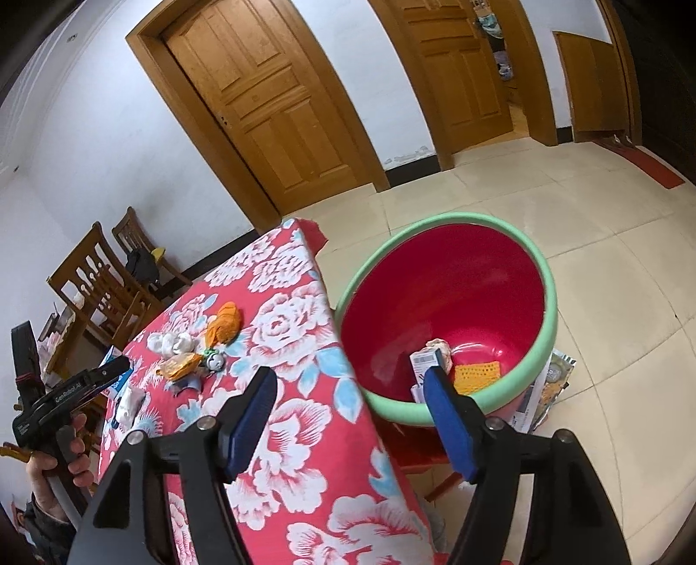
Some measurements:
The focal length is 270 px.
Input: Guess how far the surface at column 464, row 504 is from the lens.
A) 455 millimeters
B) 289 millimeters
Output: A
Input: Find the distance between the surface at column 208, row 238 and the camera.
A) 1858 millimeters
B) 944 millimeters
Output: A
Input: distance from the surface at column 208, row 238 to the surface at column 556, row 181?
A) 1104 millimeters
B) 2391 millimeters
Output: B
